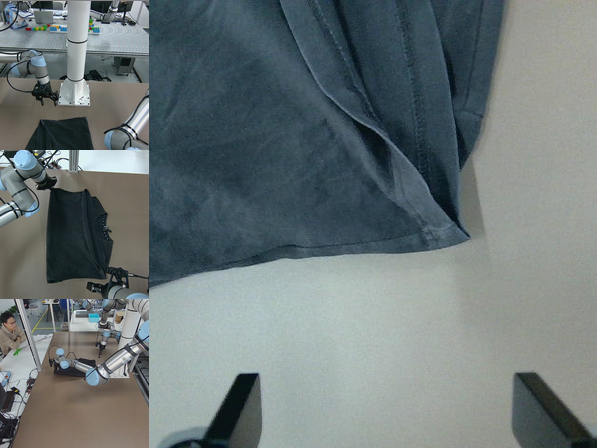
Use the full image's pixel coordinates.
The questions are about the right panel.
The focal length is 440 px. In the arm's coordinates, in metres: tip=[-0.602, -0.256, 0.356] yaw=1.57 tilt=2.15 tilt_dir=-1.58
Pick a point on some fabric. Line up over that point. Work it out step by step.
Fabric: at (237, 140)
Going straight down, the gripper lands at: (385, 386)
Offset right in the image ≈ -0.160 m
Offset up in the image ≈ -0.103 m (measured in the arm's xy plane; from this camera angle, the point appears above the landing spot)
Image right, in the arm's axes = (cos(yaw), sin(yaw)) = (cos(1.57), sin(1.57)) = (0.001, 1.000)
Image up, in the arm's axes = (-sin(yaw), cos(yaw)) = (-1.000, 0.001)
Move = offset right × image right + offset up × image up = -0.160 × (0.001, 1.000) + (-0.103) × (-1.000, 0.001) = (0.103, -0.160) m
New position = tip + move = (-0.602, -0.256) + (0.103, -0.160) = (-0.499, -0.416) m
Length of the move = √(0.103² + (-0.160)²) = 0.190 m
Lined up already (within 0.02 m)? 0.190 ≥ 0.02, so no
